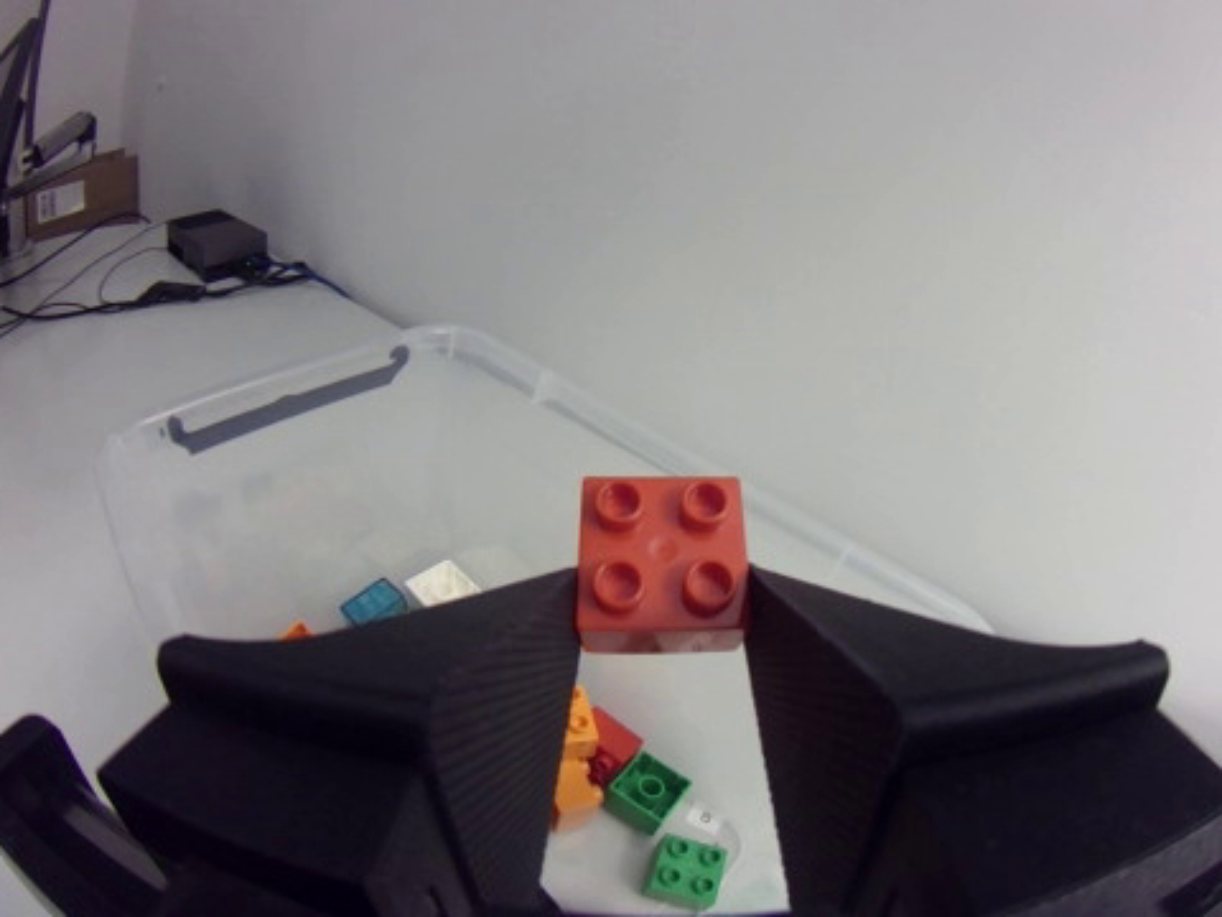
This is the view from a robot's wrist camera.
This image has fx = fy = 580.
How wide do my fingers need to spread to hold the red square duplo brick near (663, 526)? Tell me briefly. About 3.0 cm across.
